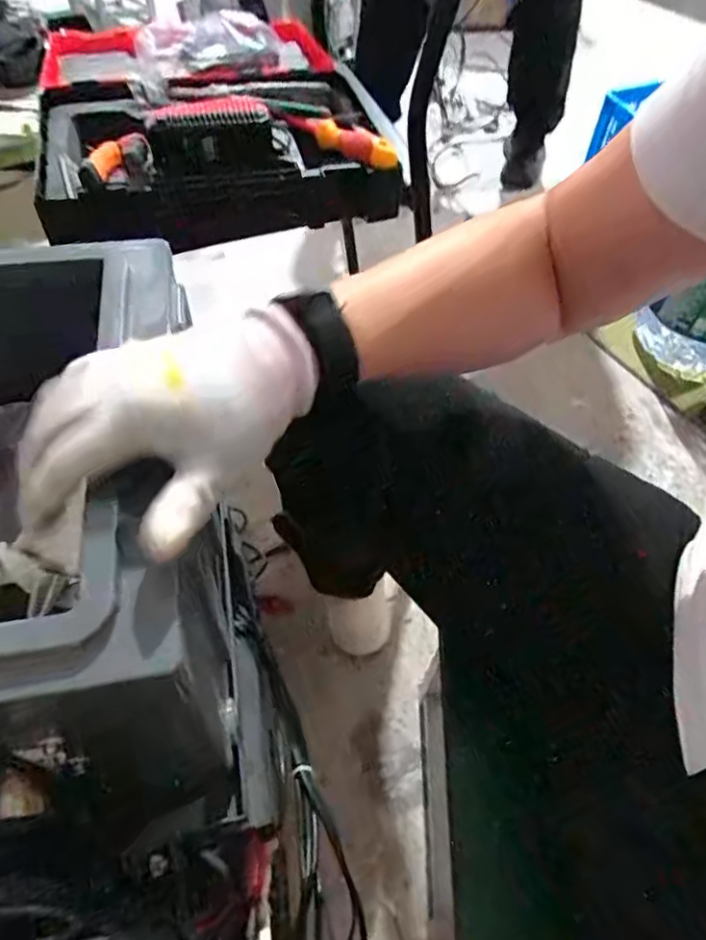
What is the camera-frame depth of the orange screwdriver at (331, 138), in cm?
67.2
